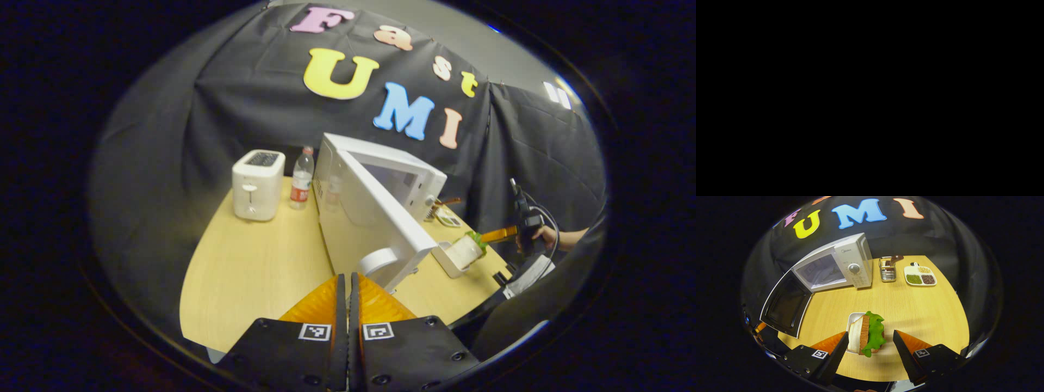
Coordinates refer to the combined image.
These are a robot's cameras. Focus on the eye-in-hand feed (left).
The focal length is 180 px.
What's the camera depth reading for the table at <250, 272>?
30.0 centimeters
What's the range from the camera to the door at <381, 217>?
21.9 centimeters
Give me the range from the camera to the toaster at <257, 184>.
39.5 centimeters
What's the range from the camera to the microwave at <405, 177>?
65.0 centimeters
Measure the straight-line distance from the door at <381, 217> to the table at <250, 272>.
30.4 centimeters
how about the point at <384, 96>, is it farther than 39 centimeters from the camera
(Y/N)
Y
